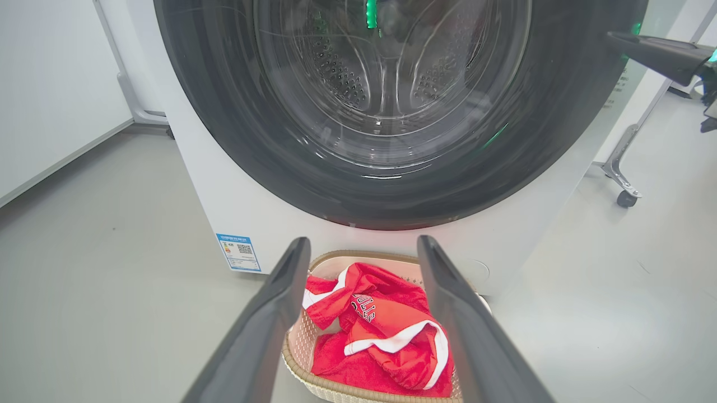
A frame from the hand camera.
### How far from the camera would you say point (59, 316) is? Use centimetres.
37.3 cm.

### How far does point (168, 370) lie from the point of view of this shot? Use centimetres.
35.9 cm.

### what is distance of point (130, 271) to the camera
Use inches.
17.7 in.

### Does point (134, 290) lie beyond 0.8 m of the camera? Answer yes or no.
No.

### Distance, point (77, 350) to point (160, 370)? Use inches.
4.7 in.

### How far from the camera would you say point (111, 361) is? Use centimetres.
35.0 cm.

